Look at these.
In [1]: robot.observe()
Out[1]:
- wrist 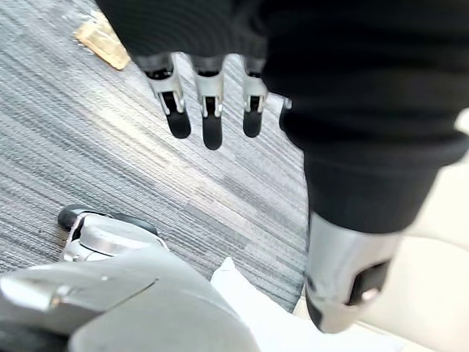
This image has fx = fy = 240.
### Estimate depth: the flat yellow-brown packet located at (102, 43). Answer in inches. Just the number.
23.8

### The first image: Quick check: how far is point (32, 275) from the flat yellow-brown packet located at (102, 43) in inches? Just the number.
26.4

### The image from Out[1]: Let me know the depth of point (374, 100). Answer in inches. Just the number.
2.1

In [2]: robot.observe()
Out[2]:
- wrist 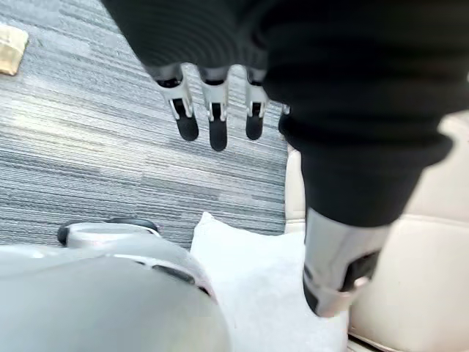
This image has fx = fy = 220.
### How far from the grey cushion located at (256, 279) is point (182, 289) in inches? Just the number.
10.8

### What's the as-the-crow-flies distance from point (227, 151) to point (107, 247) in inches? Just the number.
20.9

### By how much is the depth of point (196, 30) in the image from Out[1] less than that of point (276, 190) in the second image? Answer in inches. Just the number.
25.2

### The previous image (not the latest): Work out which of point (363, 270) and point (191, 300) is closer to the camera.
point (363, 270)

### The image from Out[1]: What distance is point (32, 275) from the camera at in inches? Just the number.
3.4

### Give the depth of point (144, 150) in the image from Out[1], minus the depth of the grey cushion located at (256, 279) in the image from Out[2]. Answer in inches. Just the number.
9.1

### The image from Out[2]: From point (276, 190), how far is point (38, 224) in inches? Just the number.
23.6

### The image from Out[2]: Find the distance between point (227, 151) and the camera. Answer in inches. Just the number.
26.7

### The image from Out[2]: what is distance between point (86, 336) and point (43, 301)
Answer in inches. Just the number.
0.9

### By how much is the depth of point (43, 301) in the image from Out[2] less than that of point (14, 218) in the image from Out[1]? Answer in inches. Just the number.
15.4

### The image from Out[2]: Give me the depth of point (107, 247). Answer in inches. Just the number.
6.7

